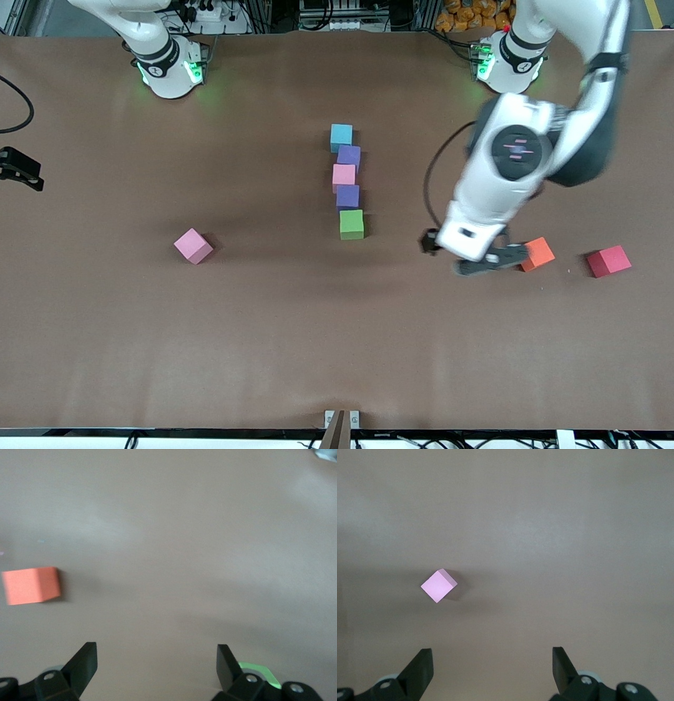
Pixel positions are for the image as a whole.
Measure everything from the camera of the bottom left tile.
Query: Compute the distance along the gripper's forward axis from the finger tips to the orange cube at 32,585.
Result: Looks like 19.7 cm.
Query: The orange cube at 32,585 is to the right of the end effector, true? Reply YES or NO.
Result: NO
